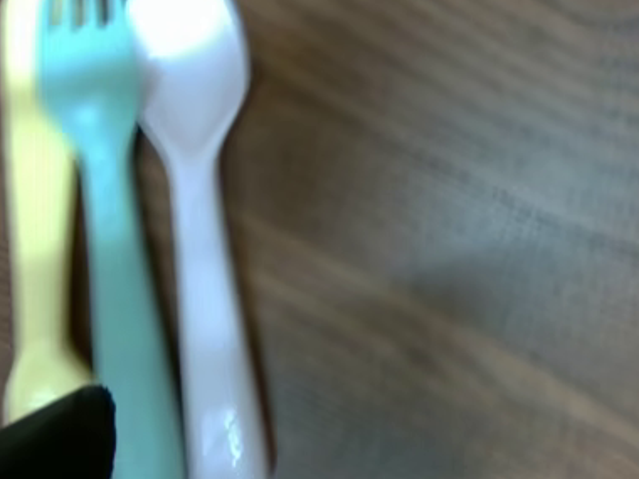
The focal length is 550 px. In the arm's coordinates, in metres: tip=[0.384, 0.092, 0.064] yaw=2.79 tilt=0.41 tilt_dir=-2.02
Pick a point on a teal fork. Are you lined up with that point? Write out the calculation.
Teal fork: pixel (88, 69)
Where the gripper would land: (373, 323)
Error right in the image ≈ -0.075 m
Error up in the image ≈ 0.071 m
Image right, in the arm's axes = (cos(yaw), sin(yaw)) = (cos(2.79), sin(2.79)) = (-0.939, 0.344)
Image up, in the arm's axes = (-sin(yaw), cos(yaw)) = (-0.344, -0.939)
Move = error right · image right + error up · image up = -0.075 · (-0.939, 0.344) + 0.071 · (-0.344, -0.939) = (0.046, -0.092) m
Target = tip + move = (0.384, 0.092) + (0.046, -0.092) = (0.430, 0.000) m
Length of the move = √(0.046² + (-0.092)²) = 0.103 m
Lined up (within 0.02 m)? 0.103 ≥ 0.02, so no
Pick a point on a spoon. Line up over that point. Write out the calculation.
Spoon: pixel (180, 7)
Where the gripper would land: (373, 323)
Error right in the image ≈ -0.053 m
Error up in the image ≈ 0.089 m
Image right, in the arm's axes = (cos(yaw), sin(yaw)) = (cos(2.79), sin(2.79)) = (-0.939, 0.344)
Image up, in the arm's axes = (-sin(yaw), cos(yaw)) = (-0.344, -0.939)
Move = error right · image right + error up · image up = -0.053 · (-0.939, 0.344) + 0.089 · (-0.344, -0.939) = (0.019, -0.102) m
Target = tip + move = (0.384, 0.092) + (0.019, -0.102) = (0.403, -0.010) m
Length of the move = √(0.019² + (-0.102)²) = 0.104 m
Lined up to begin with (within 0.02 m)? 0.104 ≥ 0.02, so no
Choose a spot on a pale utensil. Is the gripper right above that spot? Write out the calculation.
Pale utensil: pixel (51, 372)
Where the gripper would land: (373, 323)
Error right in the image ≈ -0.092 m
Error up in the image ≈ -0.013 m
Image right, in the arm's axes = (cos(yaw), sin(yaw)) = (cos(2.79), sin(2.79)) = (-0.939, 0.344)
Image up, in the arm's axes = (-sin(yaw), cos(yaw)) = (-0.344, -0.939)
Move = error right · image right + error up · image up = -0.092 · (-0.939, 0.344) + (-0.013) · (-0.344, -0.939) = (0.091, -0.019) m
Target = tip + move = (0.384, 0.092) + (0.091, -0.019) = (0.475, 0.073) m
Length of the move = √(0.091² + (-0.019)²) = 0.093 m
Lined up (within 0.02 m)? 0.093 ≥ 0.02, so no
